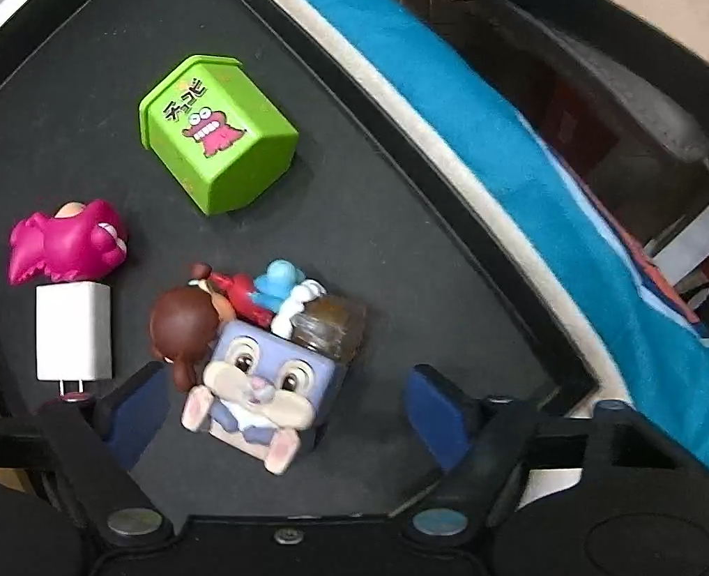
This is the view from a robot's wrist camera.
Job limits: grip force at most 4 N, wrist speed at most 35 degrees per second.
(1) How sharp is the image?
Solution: Slightly soft and grainy
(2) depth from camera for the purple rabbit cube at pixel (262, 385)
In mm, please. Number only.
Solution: 178
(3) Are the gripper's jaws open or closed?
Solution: The gripper's jaws are open.
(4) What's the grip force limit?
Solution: The grip force limit is 4 N.
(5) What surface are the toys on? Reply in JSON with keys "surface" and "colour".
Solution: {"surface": "flat tray-like surface with a raised rim", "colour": "black"}
